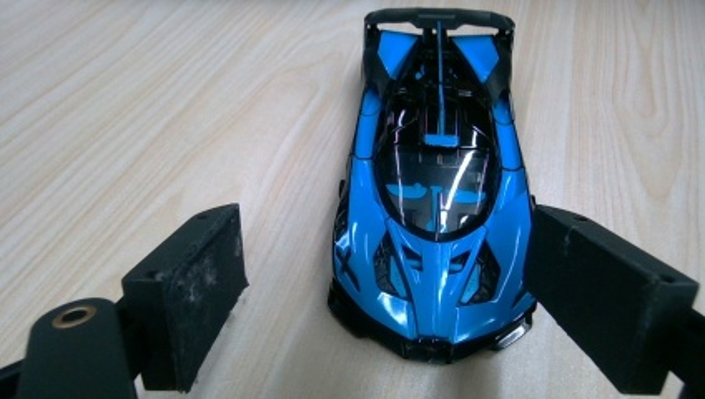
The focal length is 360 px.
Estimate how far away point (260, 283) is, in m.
0.130
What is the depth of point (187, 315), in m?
0.067
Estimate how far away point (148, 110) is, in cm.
18.2
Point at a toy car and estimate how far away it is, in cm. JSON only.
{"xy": [431, 228], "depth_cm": 11.3}
